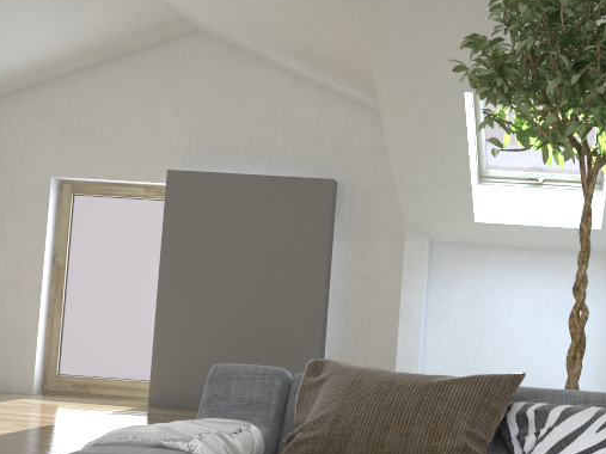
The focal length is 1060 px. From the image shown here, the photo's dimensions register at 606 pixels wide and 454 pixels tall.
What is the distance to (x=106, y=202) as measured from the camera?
11096 millimetres

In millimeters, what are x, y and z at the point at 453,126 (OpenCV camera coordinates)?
(1074, -723, 7574)

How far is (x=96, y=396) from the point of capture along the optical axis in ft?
35.7

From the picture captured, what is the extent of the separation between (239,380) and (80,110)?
28.5 feet

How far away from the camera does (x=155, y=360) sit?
10.2 metres

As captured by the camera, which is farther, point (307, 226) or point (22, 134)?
point (22, 134)

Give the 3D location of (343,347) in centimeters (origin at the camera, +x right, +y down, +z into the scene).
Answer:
(39, 115, 1017)

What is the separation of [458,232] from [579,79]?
20.5 feet

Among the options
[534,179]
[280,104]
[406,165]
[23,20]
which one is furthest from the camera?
[280,104]

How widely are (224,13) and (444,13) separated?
10.1 feet

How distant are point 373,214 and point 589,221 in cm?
725

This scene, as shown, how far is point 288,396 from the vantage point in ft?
8.89

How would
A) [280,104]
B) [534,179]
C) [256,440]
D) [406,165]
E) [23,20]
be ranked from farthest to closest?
[280,104]
[23,20]
[534,179]
[406,165]
[256,440]

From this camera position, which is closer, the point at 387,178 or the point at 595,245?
the point at 595,245

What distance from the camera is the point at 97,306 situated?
10997mm

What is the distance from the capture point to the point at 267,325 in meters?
10.0

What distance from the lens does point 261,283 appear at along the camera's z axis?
10096mm

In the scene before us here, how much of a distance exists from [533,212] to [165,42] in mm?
4271

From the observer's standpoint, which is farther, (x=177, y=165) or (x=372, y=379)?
(x=177, y=165)

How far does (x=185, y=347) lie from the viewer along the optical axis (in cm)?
1019

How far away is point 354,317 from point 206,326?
139 centimetres

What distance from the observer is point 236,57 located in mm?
10739

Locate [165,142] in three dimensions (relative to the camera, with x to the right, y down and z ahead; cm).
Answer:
(-132, -81, 1080)
